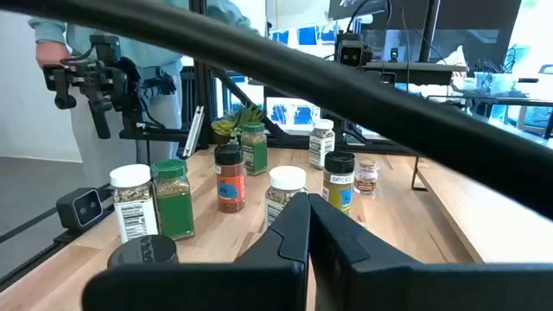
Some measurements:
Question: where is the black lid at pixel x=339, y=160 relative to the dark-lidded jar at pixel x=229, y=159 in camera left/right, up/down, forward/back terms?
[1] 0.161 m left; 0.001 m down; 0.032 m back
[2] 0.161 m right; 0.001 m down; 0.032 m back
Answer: 2

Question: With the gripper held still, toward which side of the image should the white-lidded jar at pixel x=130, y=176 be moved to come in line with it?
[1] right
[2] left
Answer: 1

